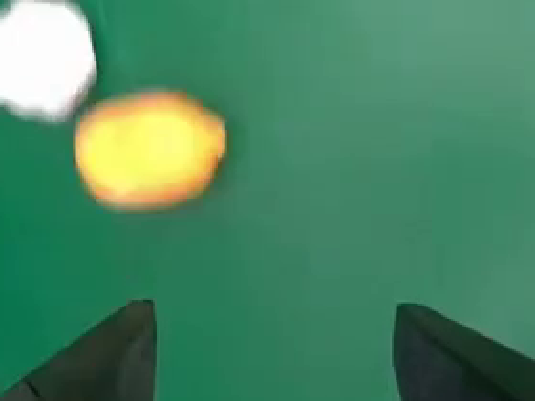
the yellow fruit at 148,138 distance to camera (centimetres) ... 29
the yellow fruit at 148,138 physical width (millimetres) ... 73
